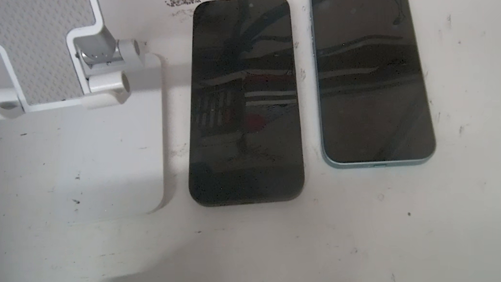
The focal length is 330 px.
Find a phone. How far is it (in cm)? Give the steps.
Position in the image: (246, 133)
Opposite edges: (191, 104), (297, 96)
Size in the image = √((297 - 191)² + (104 - 96)²) = 106 px
Real size ≈ 7.1 cm
Distance from the camera = focal length · real size / size in the image = 330 · 7.1 / 106 = 22.1 cm
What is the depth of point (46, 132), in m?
0.220
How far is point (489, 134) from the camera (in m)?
0.212
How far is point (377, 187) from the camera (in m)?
0.202
